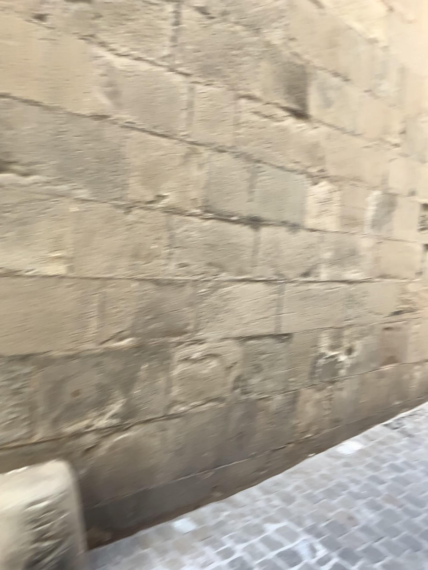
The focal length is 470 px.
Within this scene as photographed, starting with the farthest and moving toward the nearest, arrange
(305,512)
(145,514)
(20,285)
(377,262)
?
(377,262), (305,512), (145,514), (20,285)

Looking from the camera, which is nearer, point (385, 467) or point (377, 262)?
point (385, 467)

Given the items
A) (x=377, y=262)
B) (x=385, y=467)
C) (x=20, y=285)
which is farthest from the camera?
(x=377, y=262)

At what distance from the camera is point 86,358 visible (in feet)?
6.30

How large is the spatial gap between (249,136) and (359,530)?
197cm

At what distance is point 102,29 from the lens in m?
1.80

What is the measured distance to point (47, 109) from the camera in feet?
5.57

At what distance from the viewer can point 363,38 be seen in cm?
284

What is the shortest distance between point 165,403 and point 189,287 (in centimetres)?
55

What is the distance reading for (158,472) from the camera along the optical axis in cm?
221

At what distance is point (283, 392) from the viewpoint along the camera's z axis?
2725 millimetres

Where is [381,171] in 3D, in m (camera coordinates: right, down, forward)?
(1.12, -0.75, 3.19)

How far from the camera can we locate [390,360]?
362 cm

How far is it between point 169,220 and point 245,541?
149cm

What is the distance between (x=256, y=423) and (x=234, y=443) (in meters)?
0.18

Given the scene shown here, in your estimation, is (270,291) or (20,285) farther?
(270,291)

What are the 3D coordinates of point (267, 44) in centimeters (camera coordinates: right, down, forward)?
(26, -116, 231)

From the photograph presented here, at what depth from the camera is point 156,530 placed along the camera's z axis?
219 cm

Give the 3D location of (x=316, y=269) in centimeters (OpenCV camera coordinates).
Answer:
(60, -8, 280)

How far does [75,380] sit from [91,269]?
451 millimetres

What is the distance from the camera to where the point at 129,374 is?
2.05 meters

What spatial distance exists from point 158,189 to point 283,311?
3.39 feet

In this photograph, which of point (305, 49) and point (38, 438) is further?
point (305, 49)
